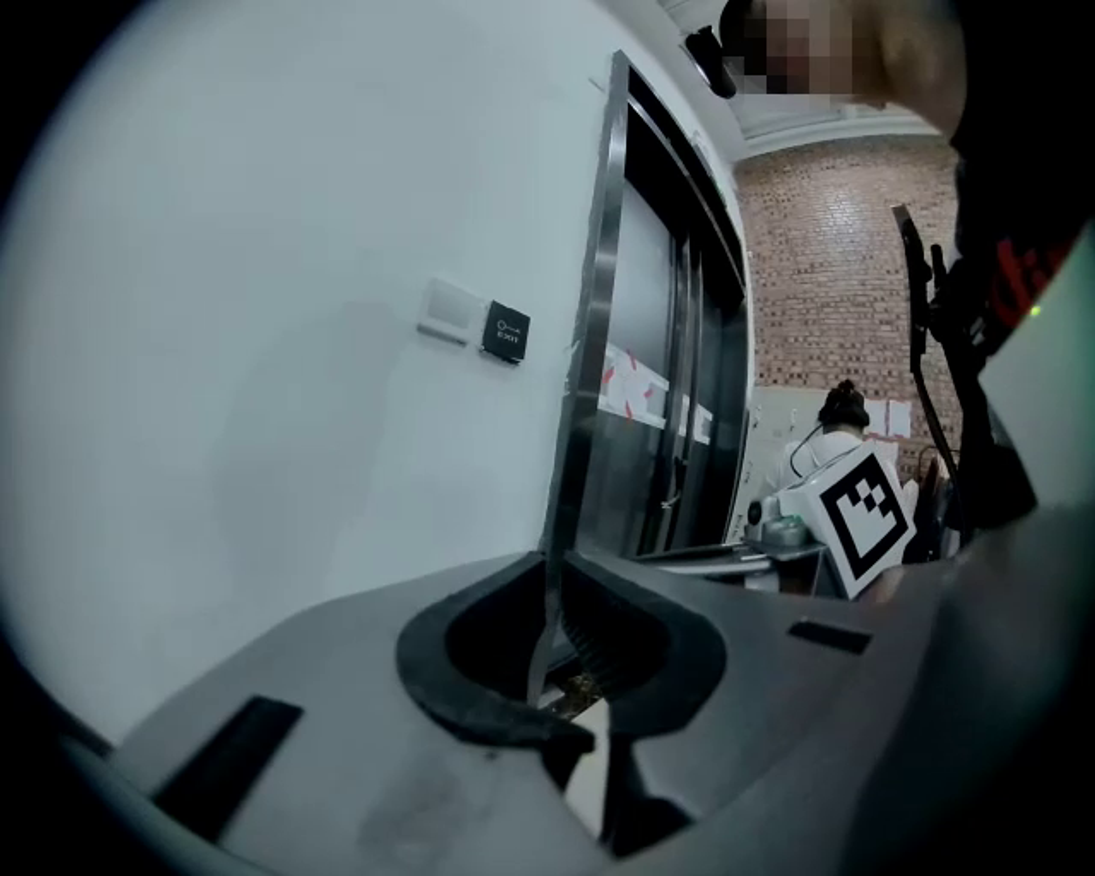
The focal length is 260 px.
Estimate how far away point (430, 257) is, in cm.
31.4
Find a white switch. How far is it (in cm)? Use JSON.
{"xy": [450, 310], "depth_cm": 34.9}
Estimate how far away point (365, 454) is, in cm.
29.6
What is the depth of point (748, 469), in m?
2.053
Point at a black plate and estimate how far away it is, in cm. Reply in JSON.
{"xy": [503, 331], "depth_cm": 40.7}
